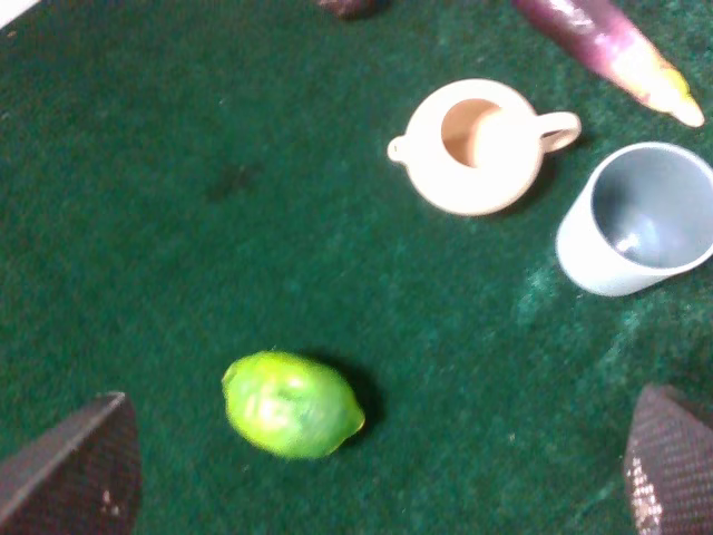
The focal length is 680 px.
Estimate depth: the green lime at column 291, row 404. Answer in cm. 39.7 cm
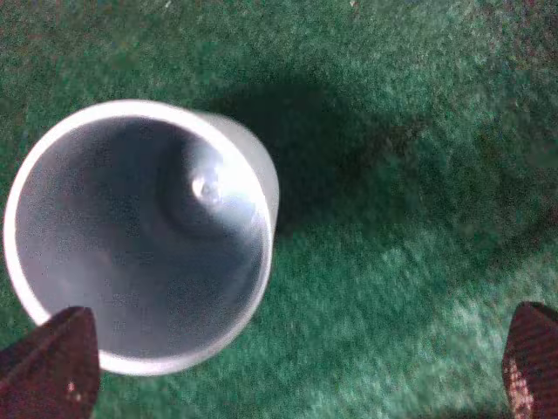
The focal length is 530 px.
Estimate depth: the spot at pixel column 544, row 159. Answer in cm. 24.4 cm
